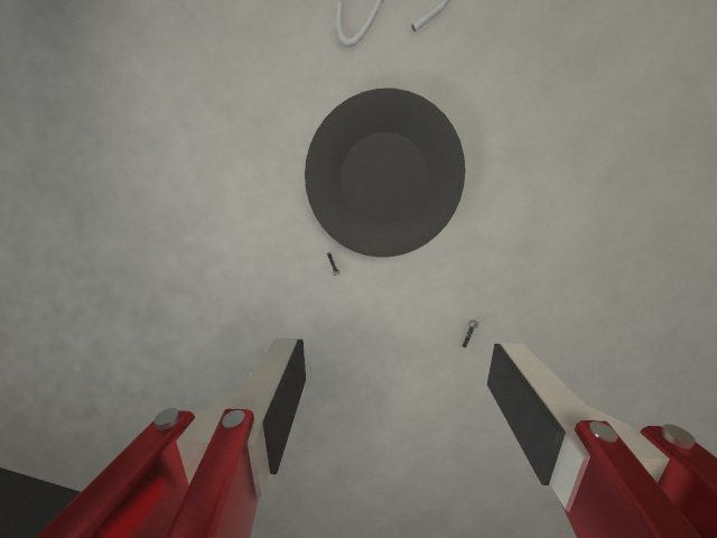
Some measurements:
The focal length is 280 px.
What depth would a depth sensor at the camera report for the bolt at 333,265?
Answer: 330 mm
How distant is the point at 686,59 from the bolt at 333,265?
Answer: 410 mm
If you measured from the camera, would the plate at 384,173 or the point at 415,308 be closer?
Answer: the plate at 384,173
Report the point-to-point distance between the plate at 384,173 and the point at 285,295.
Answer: 186 mm
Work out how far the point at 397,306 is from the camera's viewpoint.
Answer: 353 mm
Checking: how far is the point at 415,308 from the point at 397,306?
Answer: 23 mm
